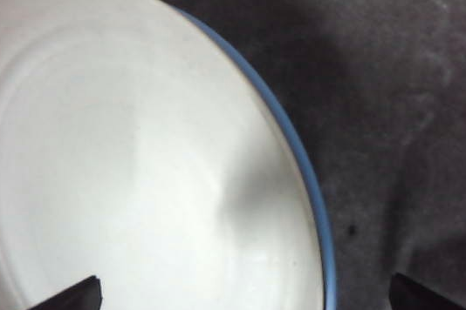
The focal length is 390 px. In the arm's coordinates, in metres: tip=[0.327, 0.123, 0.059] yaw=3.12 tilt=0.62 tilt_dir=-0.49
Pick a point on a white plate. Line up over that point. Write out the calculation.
White plate: at (134, 204)
Spot straight below the gripper: (276, 272)
Offset right in the picture ~ -0.072 m
Offset up in the picture ~ 0.017 m
Picture right, in the arm's axes = (cos(yaw), sin(yaw)) = (cos(3.12), sin(3.12)) = (-1.000, 0.022)
Picture up, in the arm's axes = (-sin(yaw), cos(yaw)) = (-0.022, -1.000)
Move = offset right * picture right + offset up * picture up = -0.072 * (-1.000, 0.022) + 0.017 * (-0.022, -1.000) = (0.072, -0.019) m
New position = tip + move = (0.327, 0.123) + (0.072, -0.019) = (0.399, 0.104) m
Length of the move = sqrt(0.072**2 + (-0.019)**2) = 0.074 m
Already lined up (within 0.02 m)? 0.074 >= 0.02, so no
